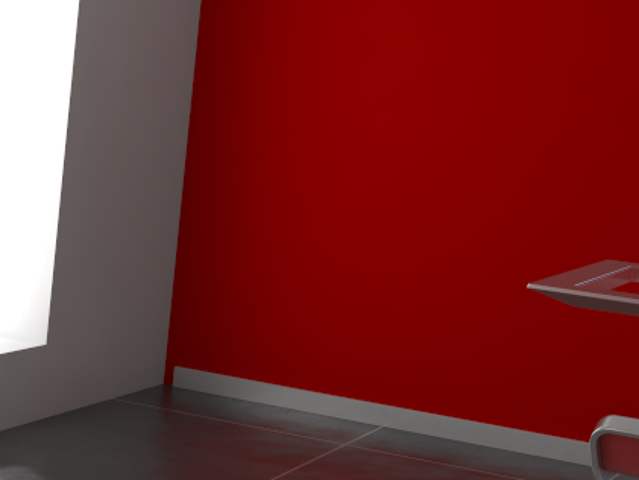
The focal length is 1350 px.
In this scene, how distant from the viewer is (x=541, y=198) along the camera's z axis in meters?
5.52

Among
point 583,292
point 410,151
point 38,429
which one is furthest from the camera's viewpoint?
point 410,151

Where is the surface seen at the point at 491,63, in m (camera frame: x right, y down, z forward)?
(0.72, -0.74, 5.58)

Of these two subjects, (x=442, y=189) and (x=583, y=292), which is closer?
(x=583, y=292)

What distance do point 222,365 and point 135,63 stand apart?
142 cm

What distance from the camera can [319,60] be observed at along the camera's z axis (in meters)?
5.92

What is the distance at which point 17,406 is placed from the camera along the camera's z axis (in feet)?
17.7

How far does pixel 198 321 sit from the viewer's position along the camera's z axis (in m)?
6.25

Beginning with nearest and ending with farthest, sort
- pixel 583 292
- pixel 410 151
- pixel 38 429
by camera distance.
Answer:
1. pixel 583 292
2. pixel 38 429
3. pixel 410 151

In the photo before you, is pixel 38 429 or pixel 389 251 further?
pixel 389 251

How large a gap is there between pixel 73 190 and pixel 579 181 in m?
2.04

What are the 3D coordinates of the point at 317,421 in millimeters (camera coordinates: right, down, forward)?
(-1, 773, 5867)

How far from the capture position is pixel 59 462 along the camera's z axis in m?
4.97

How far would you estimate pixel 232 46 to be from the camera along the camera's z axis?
20.0 ft

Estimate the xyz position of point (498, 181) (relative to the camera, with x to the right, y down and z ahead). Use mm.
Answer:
(748, -243, 5593)

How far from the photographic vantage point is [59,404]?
18.5ft

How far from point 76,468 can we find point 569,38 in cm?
252

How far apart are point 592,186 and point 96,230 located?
205 cm

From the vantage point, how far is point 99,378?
5.88 meters

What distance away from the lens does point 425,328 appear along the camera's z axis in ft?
18.9

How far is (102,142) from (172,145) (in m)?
0.53

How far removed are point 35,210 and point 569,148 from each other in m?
2.16

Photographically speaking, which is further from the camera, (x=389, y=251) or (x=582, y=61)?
(x=389, y=251)
